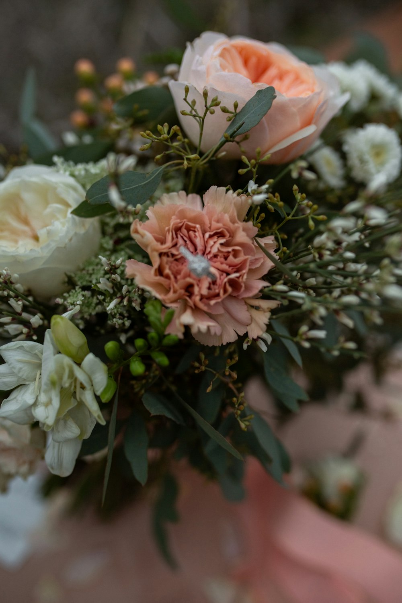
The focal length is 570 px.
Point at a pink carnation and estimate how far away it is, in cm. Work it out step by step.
Position in the image: (224, 256)
Opposite edges: (168, 195), (252, 338)
Size in the image = √((252 − 168)² + (338 − 195)²) = 166 px
Actual size ≈ 6.5 cm
Depth = focal length × actual size ÷ size in the image = 570 × 6.5 ÷ 166 = 22.3 cm
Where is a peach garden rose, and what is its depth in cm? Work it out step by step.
Position in the image: (243, 83)
Opposite edges: (180, 70), (332, 117)
Size in the image = √((332 − 180)² + (117 − 70)²) = 159 px
Actual size ≈ 7.0 cm
Depth = focal length × actual size ÷ size in the image = 570 × 7.0 ÷ 159 = 25.1 cm
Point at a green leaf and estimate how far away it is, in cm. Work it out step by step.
Position in the image: (110, 443)
Opposite edges: (102, 505), (119, 379)
Size in the image = √((119 − 102)² + (505 − 379)²) = 127 px
Actual size ≈ 5.1 cm
Depth = focal length × actual size ÷ size in the image = 570 × 5.1 ÷ 127 = 22.9 cm
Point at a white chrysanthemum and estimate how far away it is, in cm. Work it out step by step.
Position in the image: (351, 85)
Opposite edges: (335, 61), (365, 105)
Size in the image = √((365 − 335)² + (105 − 61)²) = 53 px
Actual size ≈ 3.2 cm
Depth = focal length × actual size ÷ size in the image = 570 × 3.2 ÷ 53 = 34.4 cm
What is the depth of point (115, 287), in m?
0.245
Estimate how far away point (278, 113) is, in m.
0.235
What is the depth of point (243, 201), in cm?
22.4
